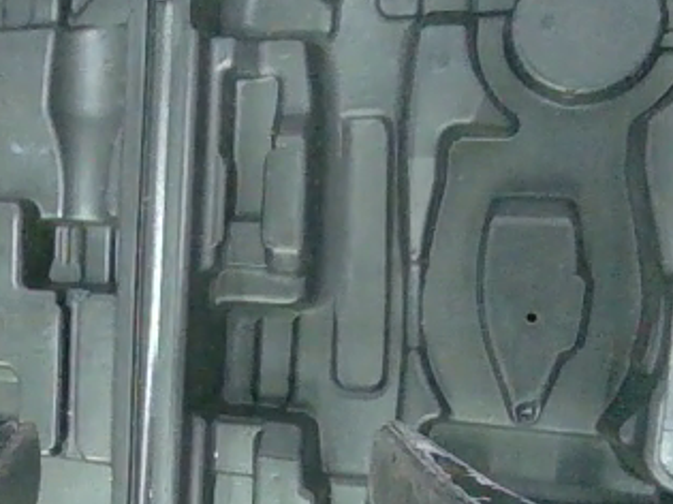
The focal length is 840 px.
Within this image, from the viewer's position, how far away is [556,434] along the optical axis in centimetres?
23.0

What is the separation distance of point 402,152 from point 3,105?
0.126 meters

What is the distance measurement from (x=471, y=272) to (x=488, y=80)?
2.02 inches

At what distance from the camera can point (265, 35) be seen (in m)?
0.249

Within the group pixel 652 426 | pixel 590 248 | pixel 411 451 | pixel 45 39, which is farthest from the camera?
pixel 45 39

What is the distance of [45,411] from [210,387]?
0.172ft

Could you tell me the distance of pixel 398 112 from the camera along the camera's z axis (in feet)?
0.788

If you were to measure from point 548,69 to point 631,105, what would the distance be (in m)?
0.023

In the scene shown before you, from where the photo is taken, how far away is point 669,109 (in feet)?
0.703

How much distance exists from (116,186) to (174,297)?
0.133ft

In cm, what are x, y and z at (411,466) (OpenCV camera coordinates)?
(1.1, 3.1, 12.1)

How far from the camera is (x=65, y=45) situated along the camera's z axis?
0.856 feet

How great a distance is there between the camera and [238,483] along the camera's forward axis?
23.3cm

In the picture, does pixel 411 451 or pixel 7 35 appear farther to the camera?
pixel 7 35

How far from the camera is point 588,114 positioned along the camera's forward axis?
0.763 feet

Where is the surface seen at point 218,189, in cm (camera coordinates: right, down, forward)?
(-3.3, -1.7, 23.5)

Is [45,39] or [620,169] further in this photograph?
[45,39]

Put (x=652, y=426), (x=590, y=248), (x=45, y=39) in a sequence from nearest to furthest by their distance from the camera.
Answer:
1. (x=652, y=426)
2. (x=590, y=248)
3. (x=45, y=39)

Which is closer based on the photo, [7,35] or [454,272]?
[454,272]

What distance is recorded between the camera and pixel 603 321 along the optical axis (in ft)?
0.739

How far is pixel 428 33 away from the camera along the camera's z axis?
234mm

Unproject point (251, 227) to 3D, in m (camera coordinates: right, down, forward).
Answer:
(-0.024, -0.007, 0.238)

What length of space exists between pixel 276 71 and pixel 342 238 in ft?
0.164
